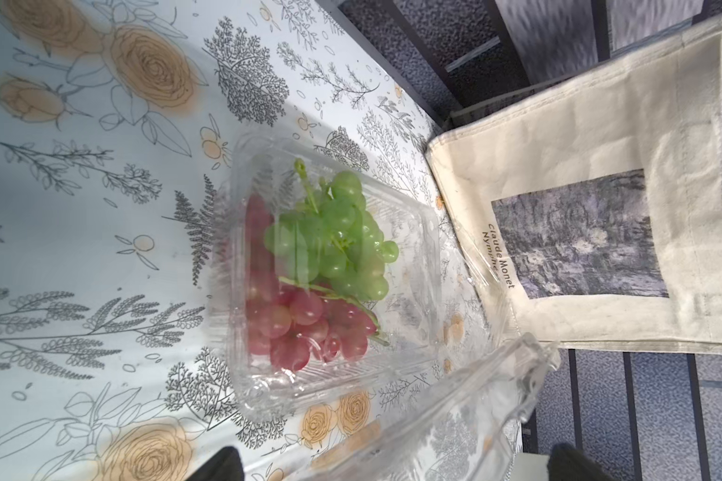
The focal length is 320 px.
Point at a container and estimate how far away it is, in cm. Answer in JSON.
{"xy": [401, 354], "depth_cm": 33.2}
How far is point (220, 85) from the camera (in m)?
0.199
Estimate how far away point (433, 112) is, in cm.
46.6
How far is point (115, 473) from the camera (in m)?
0.145
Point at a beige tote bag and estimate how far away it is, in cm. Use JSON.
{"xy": [582, 184], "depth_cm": 33.8}
